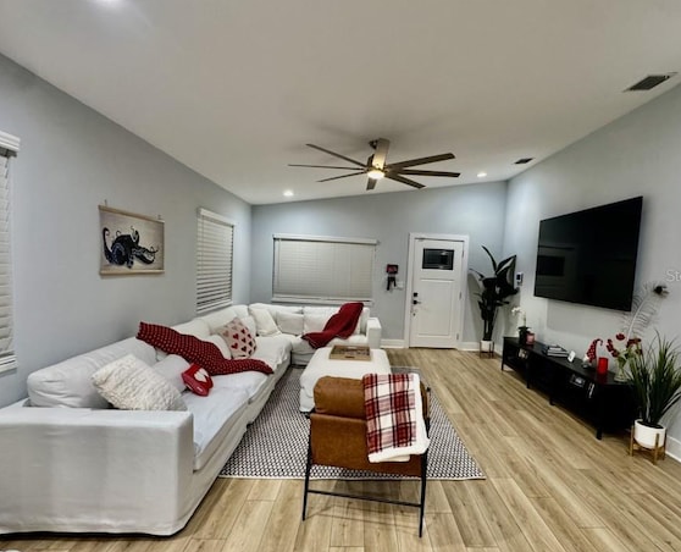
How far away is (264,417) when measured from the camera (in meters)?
3.23

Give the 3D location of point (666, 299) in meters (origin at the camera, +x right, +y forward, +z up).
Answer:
(2.67, 2.78, -0.19)

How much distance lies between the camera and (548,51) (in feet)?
6.76

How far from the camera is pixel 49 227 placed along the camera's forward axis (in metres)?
2.18

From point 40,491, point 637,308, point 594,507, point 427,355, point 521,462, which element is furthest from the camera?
point 427,355

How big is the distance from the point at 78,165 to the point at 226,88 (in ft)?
3.70

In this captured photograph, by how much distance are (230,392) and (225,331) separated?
122 cm

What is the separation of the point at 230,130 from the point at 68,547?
2.82 metres

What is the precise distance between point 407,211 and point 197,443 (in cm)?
488

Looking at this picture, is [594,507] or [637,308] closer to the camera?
[594,507]

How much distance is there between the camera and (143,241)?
10.3 ft

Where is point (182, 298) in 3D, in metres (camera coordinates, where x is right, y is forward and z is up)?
(-1.73, 3.90, -0.25)

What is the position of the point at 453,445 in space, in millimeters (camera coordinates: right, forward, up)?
(910, 2792, -1357)

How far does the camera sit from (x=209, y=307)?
4.58m

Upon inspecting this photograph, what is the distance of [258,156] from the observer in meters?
3.62

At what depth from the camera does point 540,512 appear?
6.63ft

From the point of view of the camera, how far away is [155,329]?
2.93 metres

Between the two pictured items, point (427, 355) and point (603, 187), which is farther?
point (427, 355)

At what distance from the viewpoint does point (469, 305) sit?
595 cm

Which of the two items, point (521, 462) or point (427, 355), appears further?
point (427, 355)

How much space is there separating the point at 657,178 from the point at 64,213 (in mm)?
4537

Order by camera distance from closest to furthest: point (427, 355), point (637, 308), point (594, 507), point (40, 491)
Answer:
1. point (40, 491)
2. point (594, 507)
3. point (637, 308)
4. point (427, 355)

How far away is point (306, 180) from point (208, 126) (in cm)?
191
